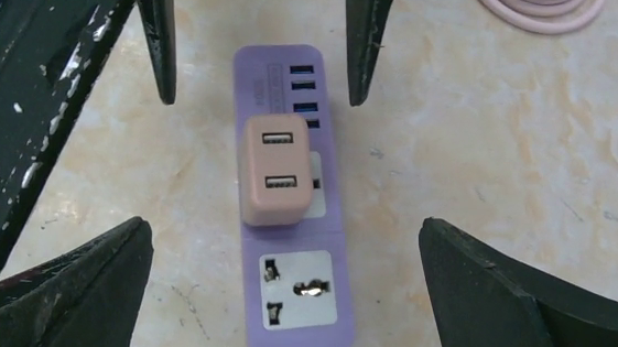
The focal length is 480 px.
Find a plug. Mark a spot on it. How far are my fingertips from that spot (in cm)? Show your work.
Where the fingertips would meet: pixel (288, 231), depth ~ 14.9 cm
Plug: pixel (275, 181), depth ~ 18.5 cm
Forward = object depth - fingertip depth = 18.5 - 14.9 = 3.6 cm
Right of the fingertips ~ -0.6 cm
Down from the fingertips ~ -1.4 cm
Distance = sqrt(forward**2 + right**2 + down**2) = sqrt(3.6**2 + (-0.6)**2 + (-1.4)**2) = 3.9 cm
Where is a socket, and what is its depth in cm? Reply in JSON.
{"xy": [299, 324], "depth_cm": 21.3}
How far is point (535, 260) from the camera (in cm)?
26.7
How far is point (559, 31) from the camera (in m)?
0.31
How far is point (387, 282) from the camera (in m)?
0.25
